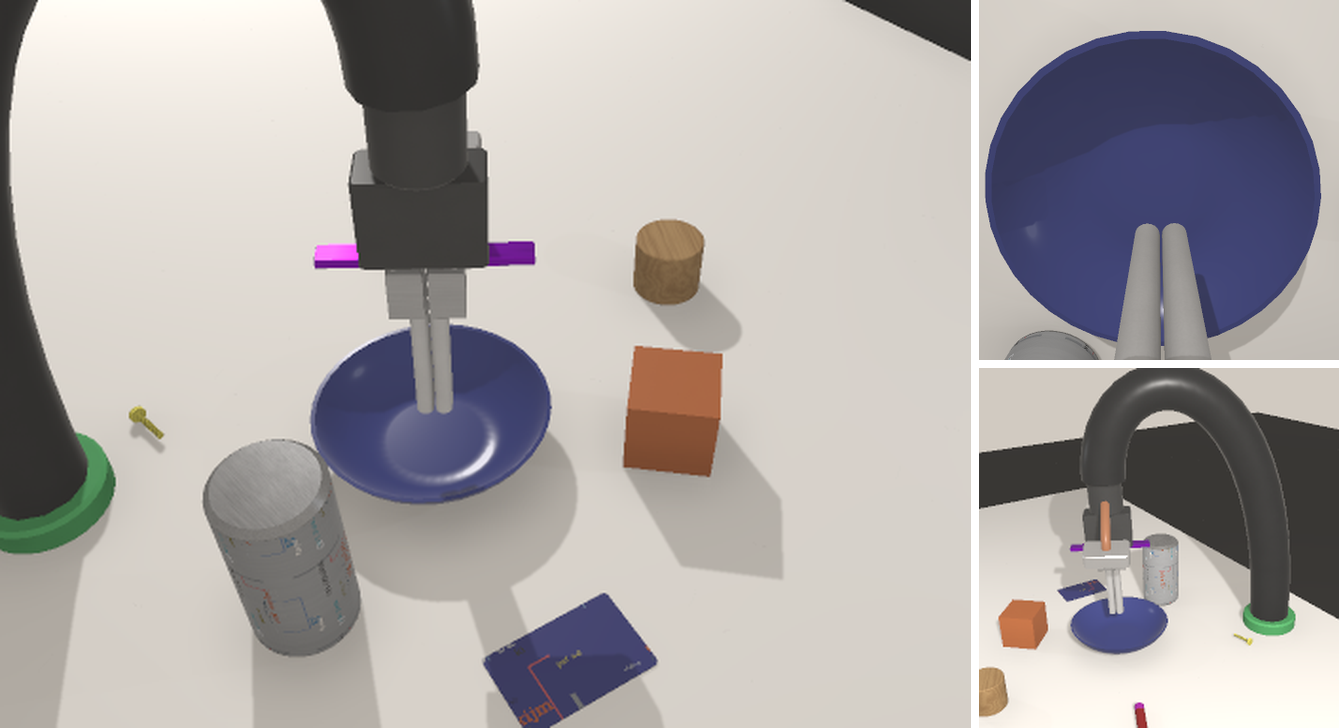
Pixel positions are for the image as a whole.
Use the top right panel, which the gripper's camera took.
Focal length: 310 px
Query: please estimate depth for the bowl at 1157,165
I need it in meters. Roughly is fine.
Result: The camera is 0.17 m from the bowl at 1157,165.
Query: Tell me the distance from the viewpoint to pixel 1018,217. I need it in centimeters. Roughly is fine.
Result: 16 cm or so.
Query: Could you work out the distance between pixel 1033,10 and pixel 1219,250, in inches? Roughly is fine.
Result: That's roughly 6 in.
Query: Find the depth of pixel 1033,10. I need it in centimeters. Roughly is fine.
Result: 16 cm, roughly.
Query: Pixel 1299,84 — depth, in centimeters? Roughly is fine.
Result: Its depth is about 16 cm.
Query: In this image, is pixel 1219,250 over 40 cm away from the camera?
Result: No.
